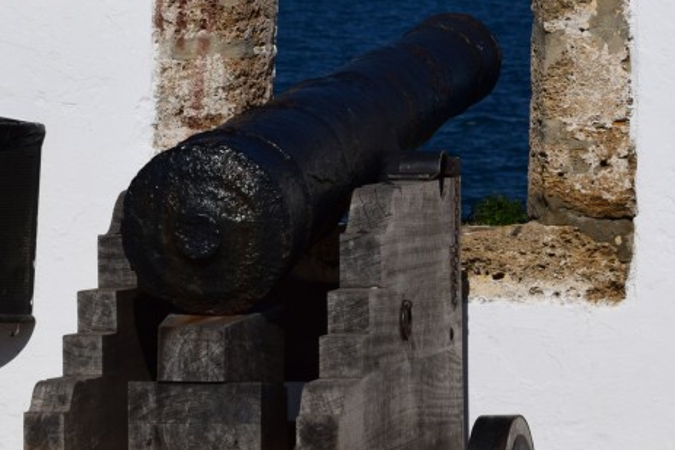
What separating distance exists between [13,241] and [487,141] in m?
49.6

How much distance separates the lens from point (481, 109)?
71.3m

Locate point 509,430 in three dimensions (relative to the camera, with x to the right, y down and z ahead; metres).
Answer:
(0.47, 0.57, 12.39)

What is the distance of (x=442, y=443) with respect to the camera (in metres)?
12.6

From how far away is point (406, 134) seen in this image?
41.4 ft

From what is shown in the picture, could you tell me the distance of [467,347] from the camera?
13.7m

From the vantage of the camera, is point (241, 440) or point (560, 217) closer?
point (241, 440)

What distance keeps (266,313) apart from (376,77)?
1.48 m

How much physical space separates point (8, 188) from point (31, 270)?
358mm

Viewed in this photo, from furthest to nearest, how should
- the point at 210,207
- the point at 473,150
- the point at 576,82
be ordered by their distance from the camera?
1. the point at 473,150
2. the point at 576,82
3. the point at 210,207

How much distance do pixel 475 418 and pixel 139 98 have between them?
148 centimetres

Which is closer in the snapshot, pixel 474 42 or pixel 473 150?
pixel 474 42

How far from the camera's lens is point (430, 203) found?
481 inches

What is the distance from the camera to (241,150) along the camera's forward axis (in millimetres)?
10918

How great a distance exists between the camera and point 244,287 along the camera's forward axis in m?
11.0

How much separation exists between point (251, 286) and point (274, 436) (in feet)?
1.38

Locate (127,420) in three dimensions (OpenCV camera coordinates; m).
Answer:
(-0.54, 0.50, 11.60)

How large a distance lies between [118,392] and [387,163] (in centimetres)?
97

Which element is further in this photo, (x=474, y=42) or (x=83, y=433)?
(x=474, y=42)

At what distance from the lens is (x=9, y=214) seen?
13.8 metres

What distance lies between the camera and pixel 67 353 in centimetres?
1159

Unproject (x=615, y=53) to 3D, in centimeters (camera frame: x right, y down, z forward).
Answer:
(84, -52, 1349)

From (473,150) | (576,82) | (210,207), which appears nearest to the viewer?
(210,207)
